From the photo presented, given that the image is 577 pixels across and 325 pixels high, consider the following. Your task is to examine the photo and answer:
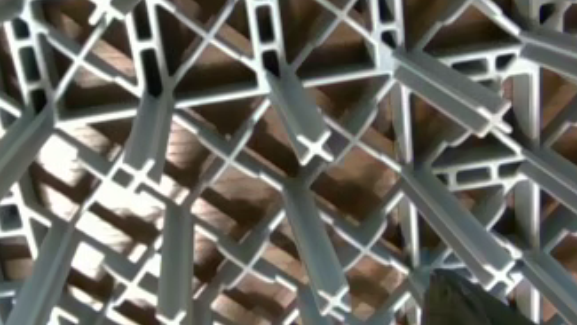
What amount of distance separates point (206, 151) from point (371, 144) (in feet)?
0.246

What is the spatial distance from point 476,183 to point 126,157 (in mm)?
171

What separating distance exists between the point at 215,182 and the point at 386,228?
0.083 m

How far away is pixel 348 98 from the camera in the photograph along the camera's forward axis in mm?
266

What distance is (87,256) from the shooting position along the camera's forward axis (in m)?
0.276

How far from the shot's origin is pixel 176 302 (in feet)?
0.670

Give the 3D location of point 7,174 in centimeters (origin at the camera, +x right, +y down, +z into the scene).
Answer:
(-9.6, 0.5, 18.6)

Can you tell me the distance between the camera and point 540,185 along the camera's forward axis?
0.892ft

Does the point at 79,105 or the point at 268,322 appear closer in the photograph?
the point at 79,105

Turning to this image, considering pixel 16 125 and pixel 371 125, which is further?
pixel 371 125

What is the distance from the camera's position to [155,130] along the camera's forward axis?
0.662 feet

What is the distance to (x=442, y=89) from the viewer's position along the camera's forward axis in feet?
0.719

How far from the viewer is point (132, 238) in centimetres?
27.8

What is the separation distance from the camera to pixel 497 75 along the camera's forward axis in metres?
0.266

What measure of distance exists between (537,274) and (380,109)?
105mm

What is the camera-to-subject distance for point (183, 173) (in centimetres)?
26.7

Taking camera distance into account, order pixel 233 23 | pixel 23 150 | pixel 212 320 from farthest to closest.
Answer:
pixel 212 320, pixel 233 23, pixel 23 150

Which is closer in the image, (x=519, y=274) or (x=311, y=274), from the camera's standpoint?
(x=311, y=274)

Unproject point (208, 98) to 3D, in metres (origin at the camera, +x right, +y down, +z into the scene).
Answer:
(-0.035, -0.028, 0.247)

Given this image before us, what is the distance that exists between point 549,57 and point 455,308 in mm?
192

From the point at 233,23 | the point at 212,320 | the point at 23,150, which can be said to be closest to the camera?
the point at 23,150

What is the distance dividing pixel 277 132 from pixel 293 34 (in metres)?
0.046

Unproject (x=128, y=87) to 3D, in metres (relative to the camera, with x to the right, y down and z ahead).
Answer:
(-0.069, -0.032, 0.239)
